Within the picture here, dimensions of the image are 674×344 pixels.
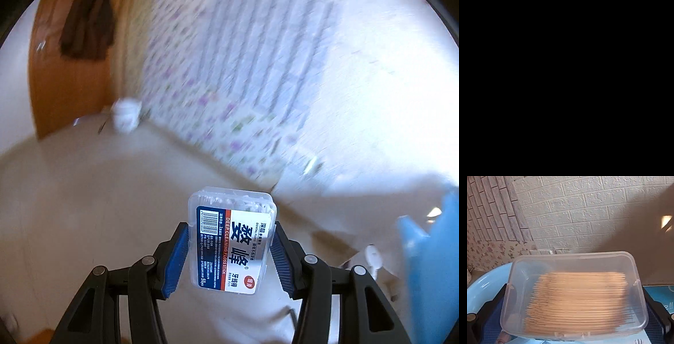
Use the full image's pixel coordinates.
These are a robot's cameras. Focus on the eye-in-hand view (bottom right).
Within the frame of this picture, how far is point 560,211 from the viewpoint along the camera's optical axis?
0.785 metres

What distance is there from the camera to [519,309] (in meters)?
0.098

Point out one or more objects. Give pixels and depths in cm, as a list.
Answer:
- light blue basin (476,295): 33.4 cm

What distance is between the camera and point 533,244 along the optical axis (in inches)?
39.45

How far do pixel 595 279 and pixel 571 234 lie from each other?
0.763 metres

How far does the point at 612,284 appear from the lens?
103 mm

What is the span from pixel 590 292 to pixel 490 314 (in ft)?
0.213

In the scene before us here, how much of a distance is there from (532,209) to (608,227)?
439mm

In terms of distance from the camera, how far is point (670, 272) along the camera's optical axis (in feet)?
2.588

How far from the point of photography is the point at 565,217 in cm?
79.8

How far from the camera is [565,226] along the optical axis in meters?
0.838

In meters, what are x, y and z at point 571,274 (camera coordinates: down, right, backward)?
(0.011, 0.001, -0.113)

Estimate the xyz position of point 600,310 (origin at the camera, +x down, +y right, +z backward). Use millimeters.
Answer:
(32, 19, -93)

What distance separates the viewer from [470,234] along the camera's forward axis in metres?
1.218

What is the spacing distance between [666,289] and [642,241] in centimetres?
48.6

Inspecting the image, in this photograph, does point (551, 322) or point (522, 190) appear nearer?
point (551, 322)

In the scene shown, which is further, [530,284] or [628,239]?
[628,239]

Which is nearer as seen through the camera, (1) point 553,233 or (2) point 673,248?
(2) point 673,248
